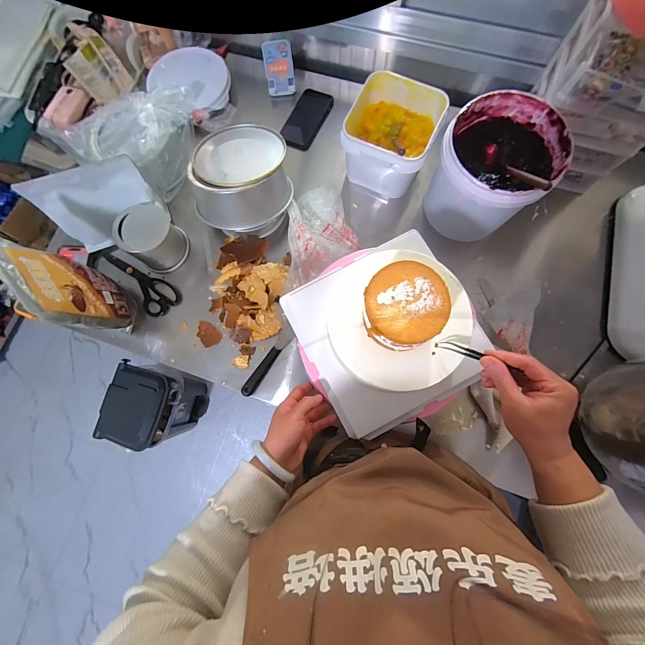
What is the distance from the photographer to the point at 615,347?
59.1cm

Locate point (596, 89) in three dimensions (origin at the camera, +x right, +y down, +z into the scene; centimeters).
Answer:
(38.5, -32.8, 43.3)

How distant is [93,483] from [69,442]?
20.7 cm

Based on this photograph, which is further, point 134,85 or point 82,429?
point 82,429

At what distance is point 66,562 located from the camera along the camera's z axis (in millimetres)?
1232

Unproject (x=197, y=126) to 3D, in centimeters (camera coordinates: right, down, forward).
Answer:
(-29.6, -46.4, 73.1)

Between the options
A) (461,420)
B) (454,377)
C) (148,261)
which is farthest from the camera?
(148,261)

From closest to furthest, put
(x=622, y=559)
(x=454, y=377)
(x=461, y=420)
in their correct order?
(x=622, y=559), (x=454, y=377), (x=461, y=420)

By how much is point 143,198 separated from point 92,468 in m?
1.246

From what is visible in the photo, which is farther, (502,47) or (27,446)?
(27,446)

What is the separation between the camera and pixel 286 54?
2.305 ft

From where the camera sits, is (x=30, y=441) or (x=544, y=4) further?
(x=30, y=441)

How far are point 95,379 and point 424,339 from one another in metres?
1.545

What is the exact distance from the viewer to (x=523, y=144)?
0.562m

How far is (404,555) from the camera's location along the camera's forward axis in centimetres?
25.4

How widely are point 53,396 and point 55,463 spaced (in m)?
0.282

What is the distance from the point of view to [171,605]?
1.039 ft

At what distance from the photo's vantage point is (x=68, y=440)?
1.317 meters

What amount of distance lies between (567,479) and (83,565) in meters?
1.708

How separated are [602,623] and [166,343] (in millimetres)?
744

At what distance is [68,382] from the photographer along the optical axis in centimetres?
137.3

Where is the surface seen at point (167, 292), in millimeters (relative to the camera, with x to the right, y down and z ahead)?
(-335, -64, 665)

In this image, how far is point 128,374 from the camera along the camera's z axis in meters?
1.032
